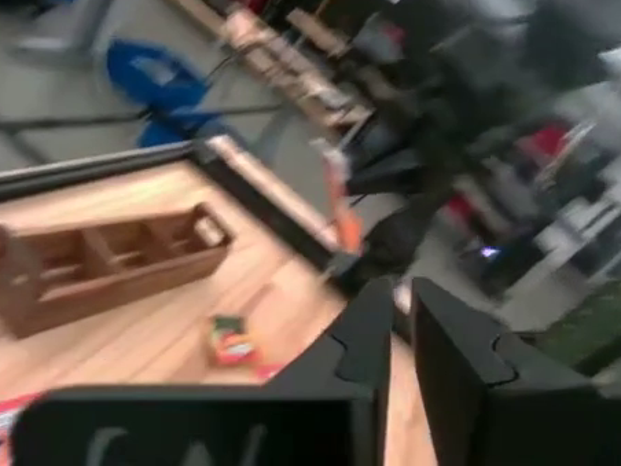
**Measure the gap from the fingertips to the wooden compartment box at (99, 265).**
Estimated at 41.4 centimetres.

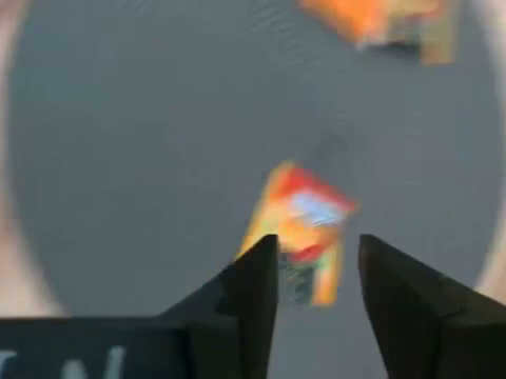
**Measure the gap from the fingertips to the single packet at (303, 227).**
Estimated at 10.6 centimetres.

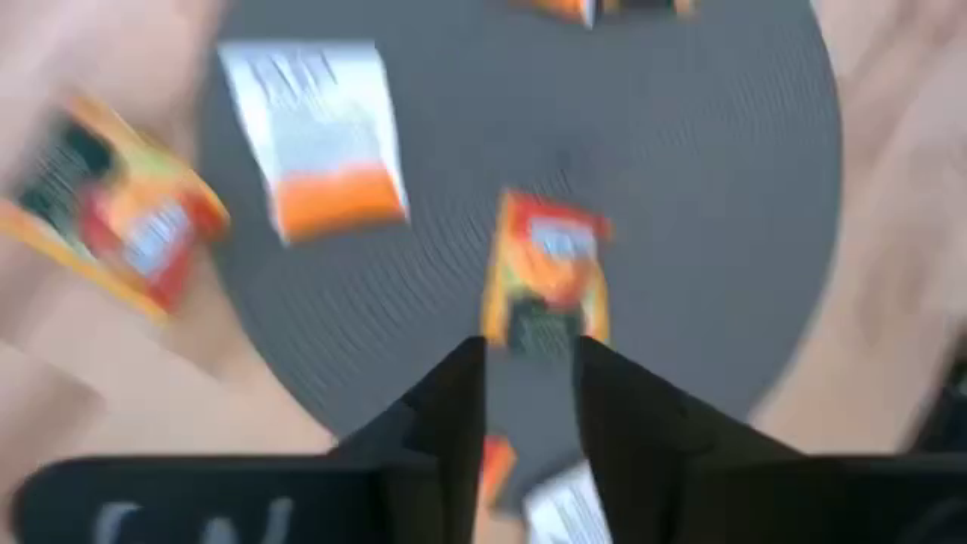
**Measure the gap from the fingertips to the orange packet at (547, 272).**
Estimated at 14.7 centimetres.

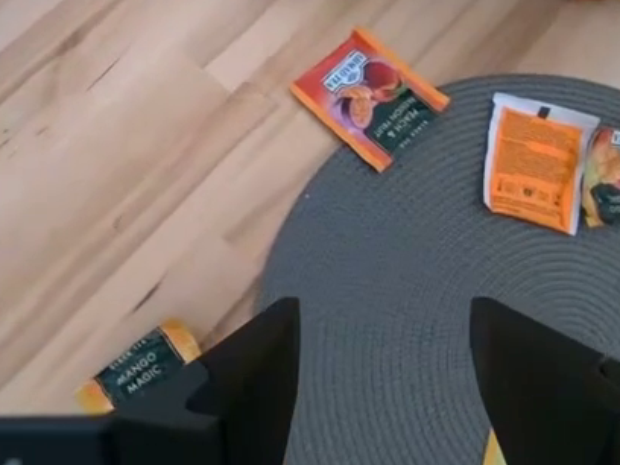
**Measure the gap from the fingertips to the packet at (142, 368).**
Estimated at 18.7 centimetres.

